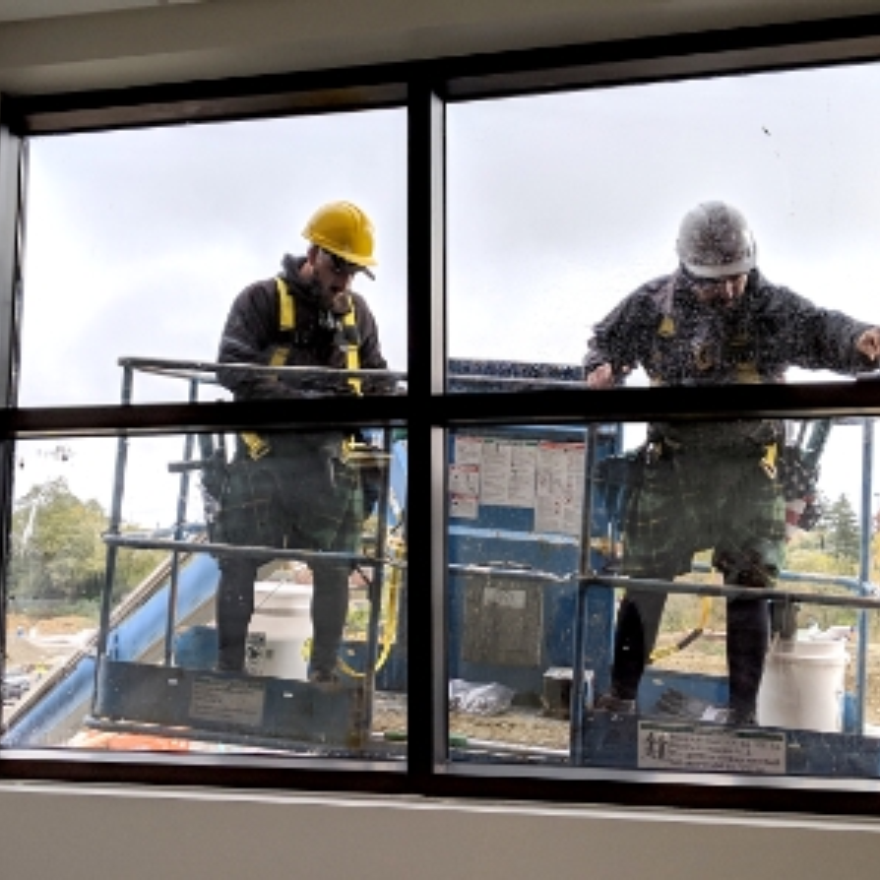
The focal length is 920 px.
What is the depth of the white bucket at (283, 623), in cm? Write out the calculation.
Edge pixels: (285, 580), (276, 677)
Physical size ≈ 25.2 cm
Size in pixels = √((285 − 276)² + (677 − 580)²) = 97 px
Distance = focal length × physical size / size in pixels = 920 × 25.2 / 97 = 239.0 cm
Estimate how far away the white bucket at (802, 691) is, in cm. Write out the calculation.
Edge pixels: (802, 639), (802, 729)
Physical size ≈ 21.0 cm
Size in pixels = 729 − 639 = 90 px
Distance = focal length × physical size / size in pixels = 920 × 21.0 / 90 = 214.7 cm
